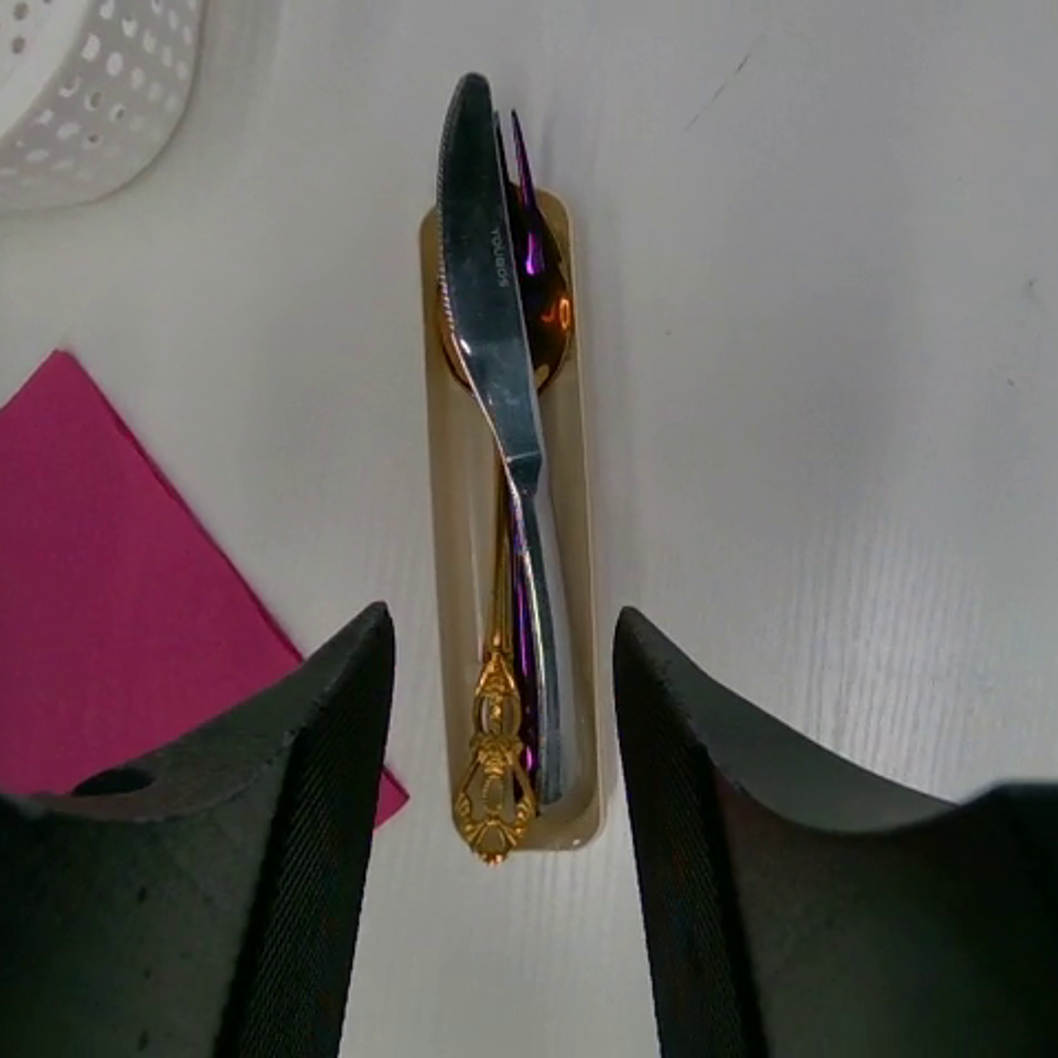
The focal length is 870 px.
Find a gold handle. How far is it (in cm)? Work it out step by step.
Pixel: (497, 783)
Edge pixels: (494, 541), (494, 862)
Apparent span = 862 - 541 = 321 px
Actual span ≈ 9.7 cm
Distance from the camera = focal length · actual span / apparent span = 870 · 9.7 / 321 = 26.3 cm
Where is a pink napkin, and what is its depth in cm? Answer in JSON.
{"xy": [40, 618], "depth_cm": 30.3}
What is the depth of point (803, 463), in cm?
26.2
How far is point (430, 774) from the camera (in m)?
0.28
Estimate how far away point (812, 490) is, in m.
0.26
